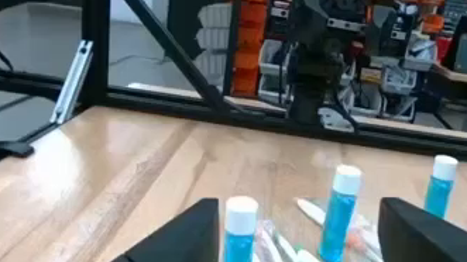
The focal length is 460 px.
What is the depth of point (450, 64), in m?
2.248
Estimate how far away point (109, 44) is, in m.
0.753
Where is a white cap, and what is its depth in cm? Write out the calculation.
Pixel: (241, 204)
Edges: (241, 196), (241, 234)
Size in the image = 234 - 196 = 38 px
Real size ~ 2.7 cm
Depth = focal length * real size / size in the image = 460 * 2.7 / 38 = 32.7 cm
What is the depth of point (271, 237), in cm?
45.0
